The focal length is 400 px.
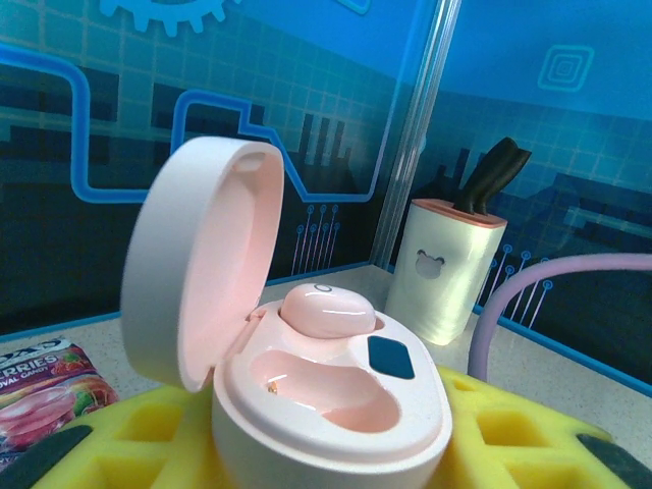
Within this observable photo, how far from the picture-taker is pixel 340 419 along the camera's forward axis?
0.066m

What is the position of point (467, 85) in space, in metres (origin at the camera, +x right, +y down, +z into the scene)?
(0.295, -0.332, 0.823)

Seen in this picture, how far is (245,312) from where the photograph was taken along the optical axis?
89 millimetres

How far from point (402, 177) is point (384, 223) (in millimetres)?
117

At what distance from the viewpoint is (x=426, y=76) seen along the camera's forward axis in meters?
0.852

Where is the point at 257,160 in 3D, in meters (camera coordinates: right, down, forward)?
(-0.014, -0.016, 0.078)

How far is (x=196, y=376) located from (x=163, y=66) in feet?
1.670

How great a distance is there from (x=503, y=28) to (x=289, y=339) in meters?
0.890

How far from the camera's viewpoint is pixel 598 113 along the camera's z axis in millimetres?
680

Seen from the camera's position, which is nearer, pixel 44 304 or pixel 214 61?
pixel 44 304

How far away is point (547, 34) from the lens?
2.356 ft

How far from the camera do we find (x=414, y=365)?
0.076 m

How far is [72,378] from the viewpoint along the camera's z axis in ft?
1.101

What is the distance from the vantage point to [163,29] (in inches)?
18.20

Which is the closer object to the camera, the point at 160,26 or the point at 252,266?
the point at 252,266

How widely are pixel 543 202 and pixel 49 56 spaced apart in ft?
2.575

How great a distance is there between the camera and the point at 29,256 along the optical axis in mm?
442

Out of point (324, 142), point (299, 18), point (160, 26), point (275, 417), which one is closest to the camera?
point (275, 417)

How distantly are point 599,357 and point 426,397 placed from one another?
0.821 m

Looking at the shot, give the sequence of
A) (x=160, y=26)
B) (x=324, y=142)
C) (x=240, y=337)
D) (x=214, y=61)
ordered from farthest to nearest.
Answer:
(x=324, y=142)
(x=214, y=61)
(x=160, y=26)
(x=240, y=337)

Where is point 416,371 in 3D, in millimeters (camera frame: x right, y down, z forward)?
(17, 24, 74)

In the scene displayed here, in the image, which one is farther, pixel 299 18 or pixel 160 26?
pixel 299 18

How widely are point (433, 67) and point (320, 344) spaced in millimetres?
892
